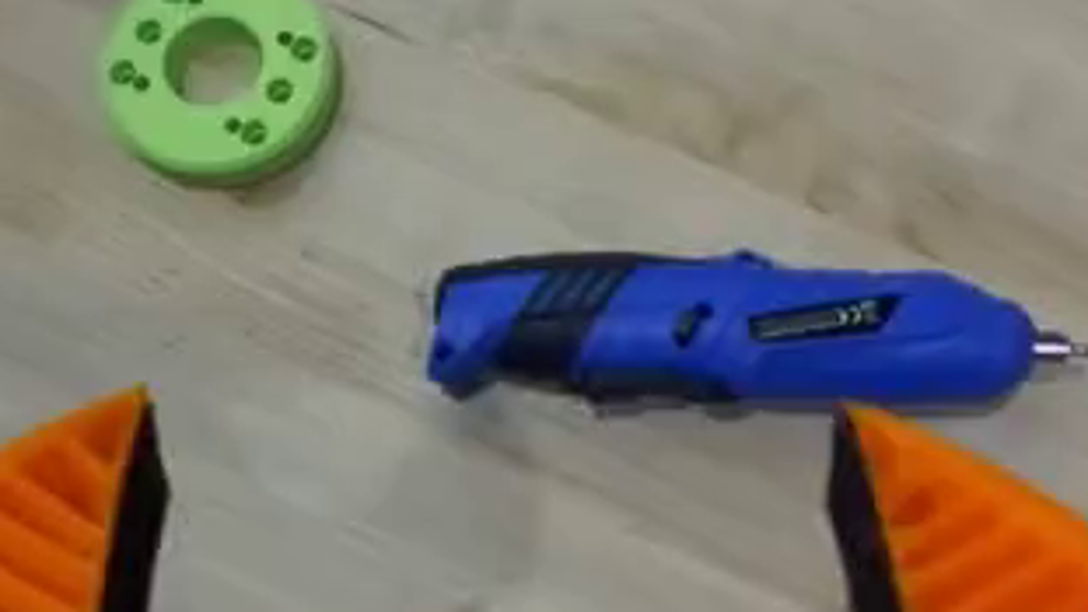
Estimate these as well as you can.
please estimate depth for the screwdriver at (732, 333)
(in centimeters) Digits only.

42.2

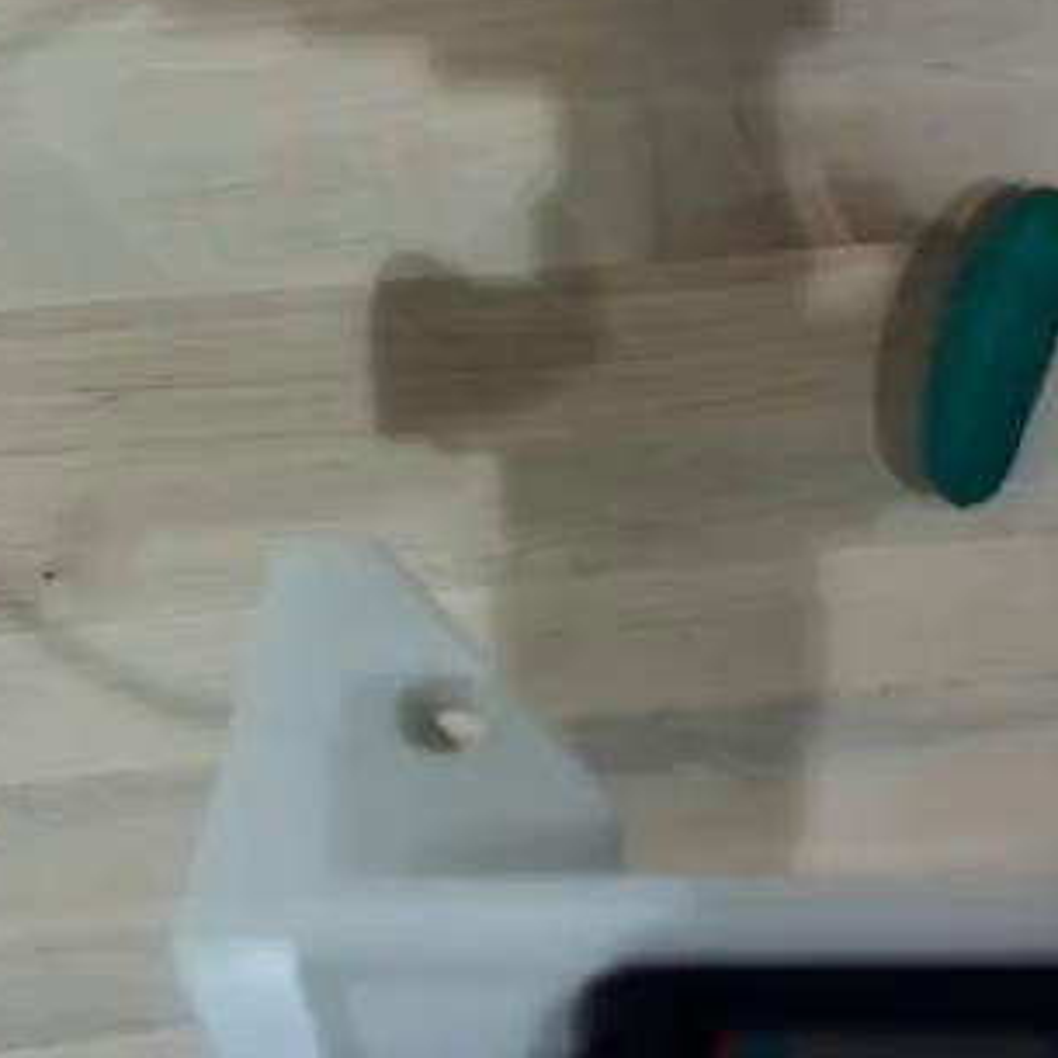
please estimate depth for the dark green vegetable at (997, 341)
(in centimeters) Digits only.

34.8

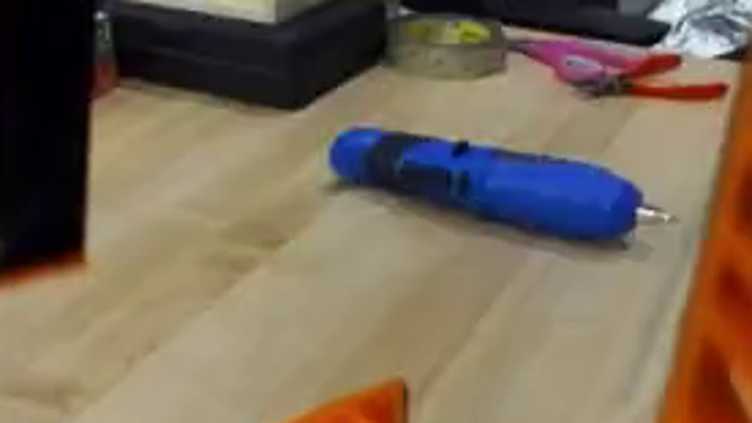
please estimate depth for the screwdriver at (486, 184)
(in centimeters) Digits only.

61.0

